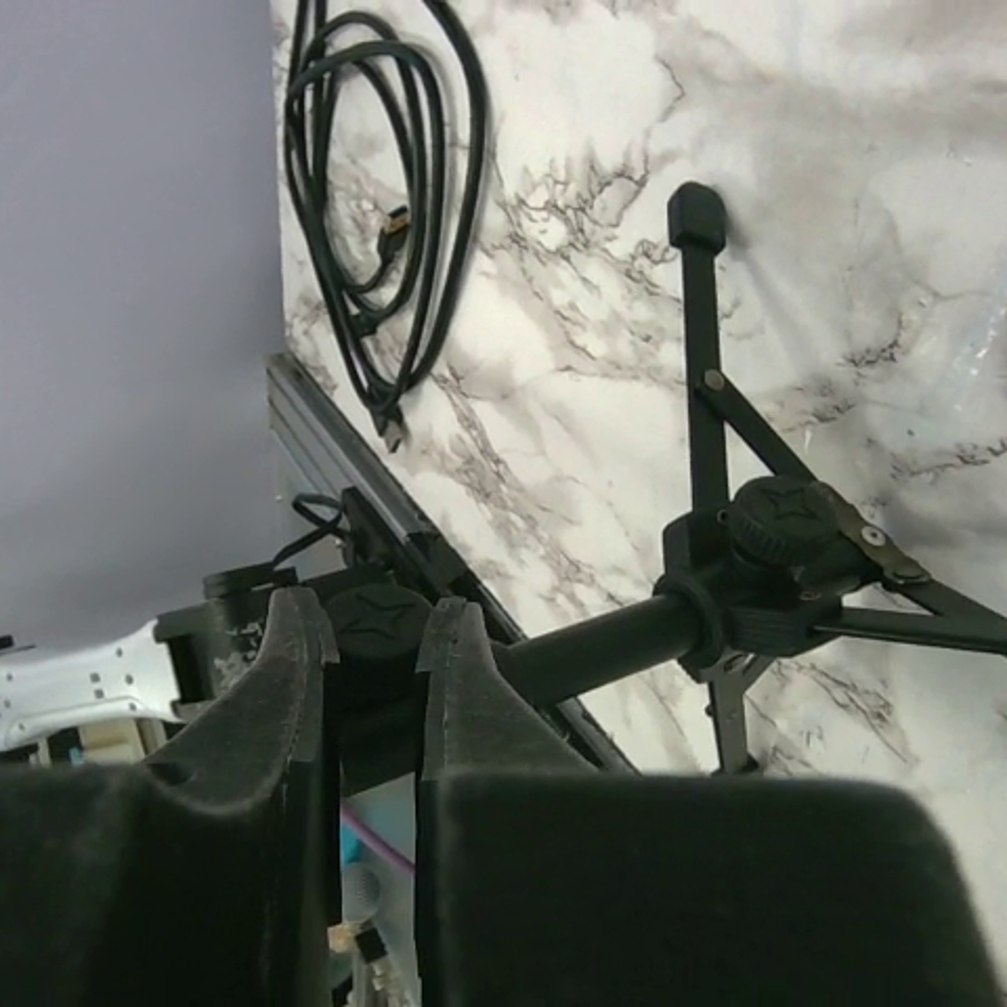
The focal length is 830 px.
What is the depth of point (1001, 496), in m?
0.185
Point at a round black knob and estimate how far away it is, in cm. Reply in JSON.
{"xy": [781, 523], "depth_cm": 17.7}
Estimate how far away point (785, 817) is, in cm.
3.2
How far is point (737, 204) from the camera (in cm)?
23.4
